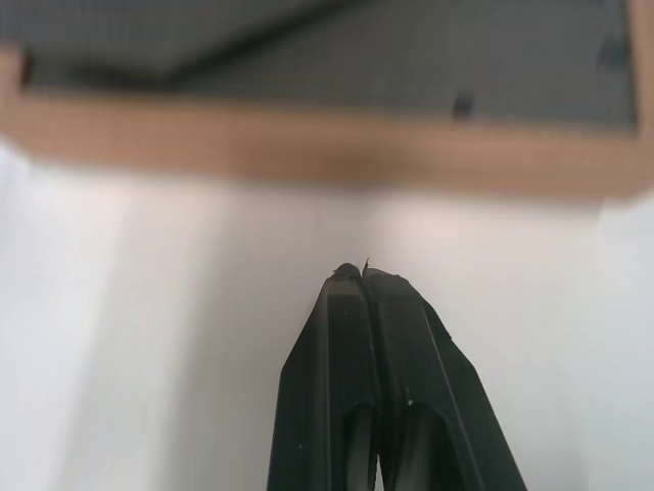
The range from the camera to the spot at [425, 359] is 6.3 cm.
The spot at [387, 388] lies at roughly 6.0 cm from the camera.
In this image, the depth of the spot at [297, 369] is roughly 6.5 cm.
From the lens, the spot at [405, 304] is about 7.2 cm away.
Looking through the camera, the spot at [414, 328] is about 6.7 cm away.
